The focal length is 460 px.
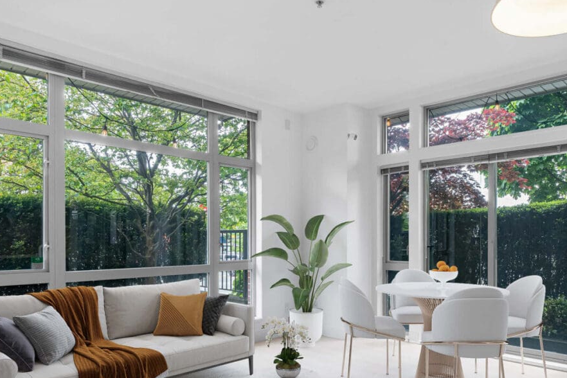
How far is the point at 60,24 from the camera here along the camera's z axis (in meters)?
3.67

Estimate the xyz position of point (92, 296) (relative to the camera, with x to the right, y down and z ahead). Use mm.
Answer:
(-1467, 845, 3547)

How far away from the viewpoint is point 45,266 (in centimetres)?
378

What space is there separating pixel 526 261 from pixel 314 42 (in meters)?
2.85

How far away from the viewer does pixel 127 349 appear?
316 cm

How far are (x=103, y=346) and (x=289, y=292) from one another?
8.77 feet

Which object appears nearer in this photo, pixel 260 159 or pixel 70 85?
pixel 70 85

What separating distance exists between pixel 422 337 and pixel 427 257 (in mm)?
2048

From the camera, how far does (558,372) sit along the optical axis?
12.4 ft

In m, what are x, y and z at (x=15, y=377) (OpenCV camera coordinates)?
(-1.56, 1.11, 2.65)

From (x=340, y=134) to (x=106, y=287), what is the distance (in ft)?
10.1

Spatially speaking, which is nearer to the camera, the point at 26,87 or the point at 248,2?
the point at 248,2

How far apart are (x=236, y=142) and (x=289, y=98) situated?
780 millimetres

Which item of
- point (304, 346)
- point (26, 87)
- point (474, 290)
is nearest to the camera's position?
point (474, 290)

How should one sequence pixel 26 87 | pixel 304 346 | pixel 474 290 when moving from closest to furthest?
pixel 474 290
pixel 26 87
pixel 304 346

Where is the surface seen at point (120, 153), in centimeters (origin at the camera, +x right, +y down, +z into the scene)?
(-149, -30, 441)

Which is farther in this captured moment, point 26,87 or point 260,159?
point 260,159

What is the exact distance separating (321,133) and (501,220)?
2.33m

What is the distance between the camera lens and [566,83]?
14.0 ft

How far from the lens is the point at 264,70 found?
4550mm

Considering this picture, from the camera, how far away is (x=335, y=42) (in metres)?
3.89

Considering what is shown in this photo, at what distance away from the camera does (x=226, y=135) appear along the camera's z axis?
208 inches

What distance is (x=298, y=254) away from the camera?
561cm
